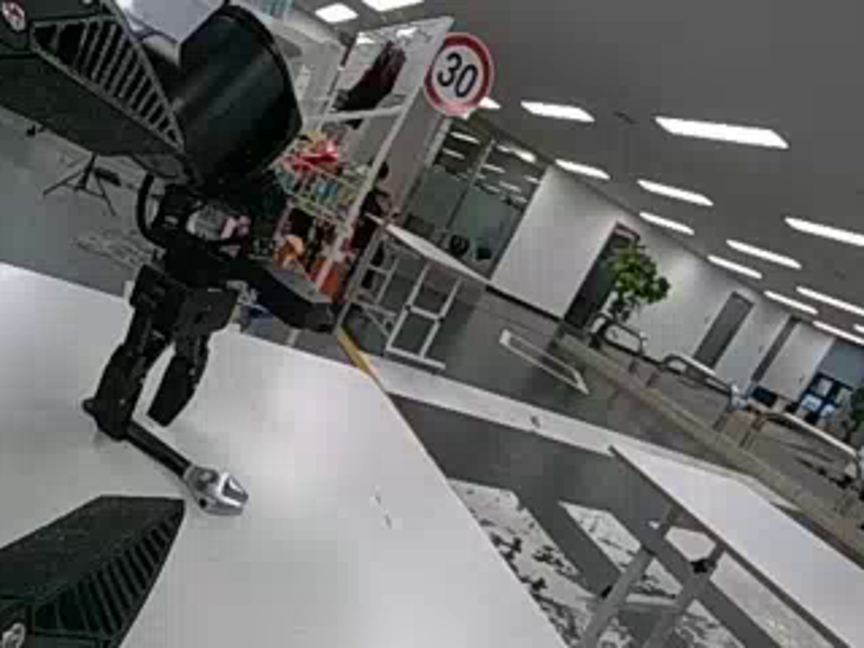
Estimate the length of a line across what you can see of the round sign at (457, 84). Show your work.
Physical size ≈ 42.7 cm
Edge pixels: (444, 112), (479, 42)
Size in pixels = √((479 − 444)² + (112 − 42)²) = 78 px
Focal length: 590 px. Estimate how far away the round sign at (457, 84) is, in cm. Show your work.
Depth = focal length × physical size / size in pixels = 590 × 42.7 / 78 = 323.0 cm
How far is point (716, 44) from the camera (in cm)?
360.0
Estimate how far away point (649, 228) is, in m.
6.377
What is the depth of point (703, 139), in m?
5.198
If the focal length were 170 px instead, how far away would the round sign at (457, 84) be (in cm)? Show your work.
Depth = focal length × physical size / size in pixels = 170 × 42.7 / 78 = 93.1 cm
